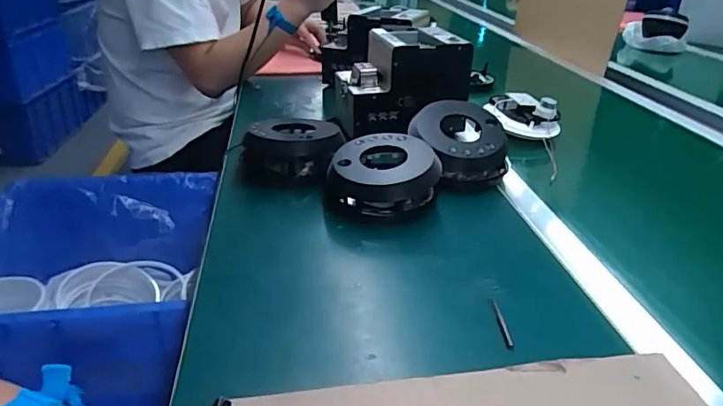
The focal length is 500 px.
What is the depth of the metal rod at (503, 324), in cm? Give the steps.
Edge pixels: (492, 299), (511, 350)
Actual size ≈ 4.5 cm
Apparent size = √((511 − 492)² + (350 − 299)²) = 54 px
Depth = focal length × actual size / apparent size = 500 × 4.5 / 54 = 41.7 cm
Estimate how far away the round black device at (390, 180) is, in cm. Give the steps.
Edge pixels: (326, 175), (441, 175)
Actual size ≈ 13.6 cm
Apparent size = 441 − 326 = 115 px
Depth = focal length × actual size / apparent size = 500 × 13.6 / 115 = 59.1 cm
